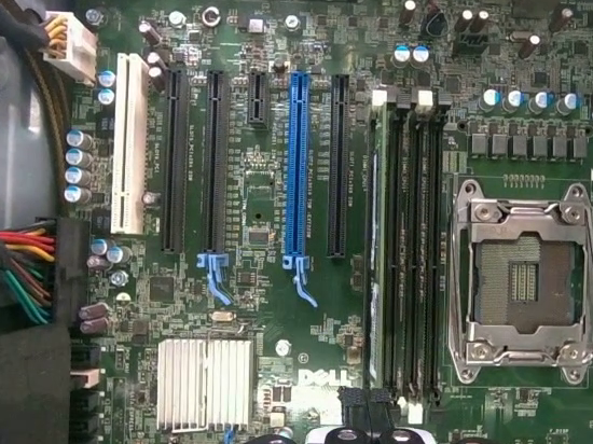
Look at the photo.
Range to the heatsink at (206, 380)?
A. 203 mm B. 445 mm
A
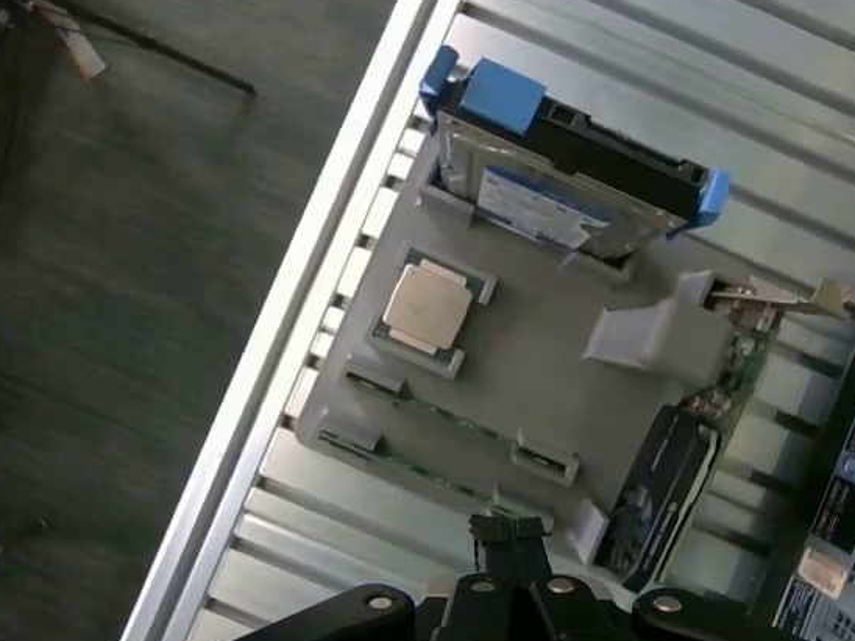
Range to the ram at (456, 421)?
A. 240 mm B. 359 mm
B
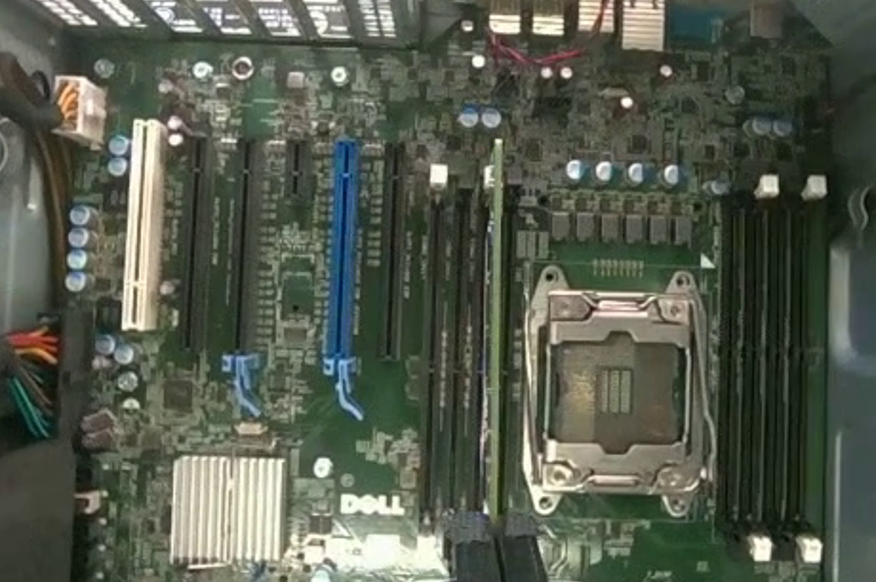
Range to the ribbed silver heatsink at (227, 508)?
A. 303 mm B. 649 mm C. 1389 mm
A
